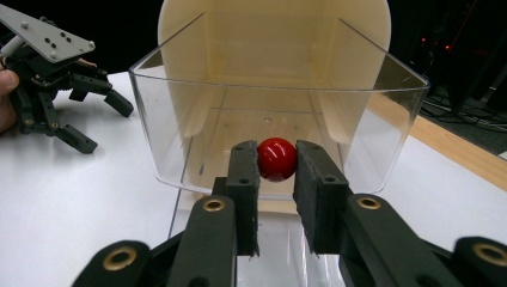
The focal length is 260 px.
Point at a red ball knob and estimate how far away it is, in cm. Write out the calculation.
Pixel: (276, 160)
Edges: (277, 138), (277, 181)
Size in pixels = 181 - 138 = 43 px
Real size ≈ 1.8 cm
Depth = focal length · real size / size in pixels = 260 · 1.8 / 43 = 10.9 cm
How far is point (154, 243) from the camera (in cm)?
23.6
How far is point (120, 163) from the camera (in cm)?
31.4
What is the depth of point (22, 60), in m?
0.289
